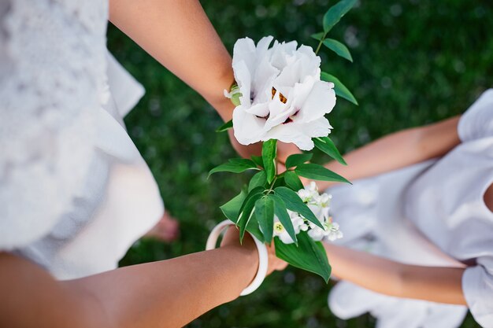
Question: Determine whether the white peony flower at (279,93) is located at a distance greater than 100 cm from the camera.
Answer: No

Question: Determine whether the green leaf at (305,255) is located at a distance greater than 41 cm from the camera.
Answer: Yes

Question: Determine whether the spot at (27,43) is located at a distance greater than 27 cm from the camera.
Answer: Yes

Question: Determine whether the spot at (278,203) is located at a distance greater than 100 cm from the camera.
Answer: No

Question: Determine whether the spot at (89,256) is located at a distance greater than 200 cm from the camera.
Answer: No

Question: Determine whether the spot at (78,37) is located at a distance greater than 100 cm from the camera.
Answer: No

